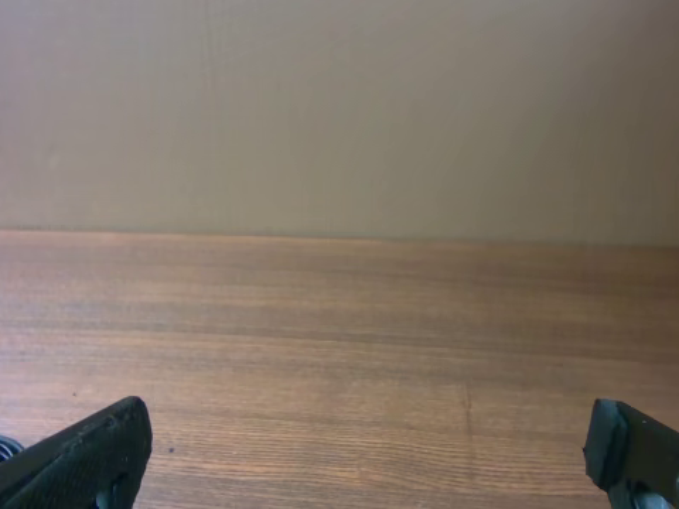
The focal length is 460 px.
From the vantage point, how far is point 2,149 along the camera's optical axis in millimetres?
646

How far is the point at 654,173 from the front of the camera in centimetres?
54.6

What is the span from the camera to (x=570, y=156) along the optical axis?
55.3 centimetres

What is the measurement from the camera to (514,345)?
0.41m

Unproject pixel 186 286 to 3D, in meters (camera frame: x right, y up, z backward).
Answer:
(-0.169, -0.035, -0.527)

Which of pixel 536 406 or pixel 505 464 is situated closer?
pixel 505 464

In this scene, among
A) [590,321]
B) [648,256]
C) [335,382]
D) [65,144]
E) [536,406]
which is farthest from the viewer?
[65,144]

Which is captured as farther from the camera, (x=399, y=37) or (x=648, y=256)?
(x=648, y=256)

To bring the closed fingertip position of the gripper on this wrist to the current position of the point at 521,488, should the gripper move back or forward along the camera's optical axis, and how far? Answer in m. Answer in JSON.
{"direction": "forward", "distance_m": 0.183}

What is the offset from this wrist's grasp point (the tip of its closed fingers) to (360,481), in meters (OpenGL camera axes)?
(0.006, -0.110, -0.197)

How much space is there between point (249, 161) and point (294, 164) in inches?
2.36

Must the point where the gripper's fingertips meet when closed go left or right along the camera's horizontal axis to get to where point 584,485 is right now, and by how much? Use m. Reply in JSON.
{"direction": "right", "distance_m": 0.148}

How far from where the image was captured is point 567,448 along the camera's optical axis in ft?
0.99

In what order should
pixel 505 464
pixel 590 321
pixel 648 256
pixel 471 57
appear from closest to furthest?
pixel 505 464 → pixel 590 321 → pixel 471 57 → pixel 648 256

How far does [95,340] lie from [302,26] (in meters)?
0.40

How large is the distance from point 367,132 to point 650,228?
0.40 meters

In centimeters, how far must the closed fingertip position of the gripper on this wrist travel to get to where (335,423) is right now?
25.8

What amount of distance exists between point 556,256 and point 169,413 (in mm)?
471

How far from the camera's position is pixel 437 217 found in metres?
0.61

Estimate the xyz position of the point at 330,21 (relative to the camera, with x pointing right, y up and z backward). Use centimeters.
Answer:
(-0.9, 26.6, -52.5)

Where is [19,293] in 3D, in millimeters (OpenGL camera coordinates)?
(-348, -42, -527)

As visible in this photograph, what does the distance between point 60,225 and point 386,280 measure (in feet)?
1.60

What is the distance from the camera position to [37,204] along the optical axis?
677 mm

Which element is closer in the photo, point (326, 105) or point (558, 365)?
point (558, 365)

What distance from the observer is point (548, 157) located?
1.829ft

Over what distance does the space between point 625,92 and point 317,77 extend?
36.7cm

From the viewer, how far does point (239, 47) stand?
1.803ft
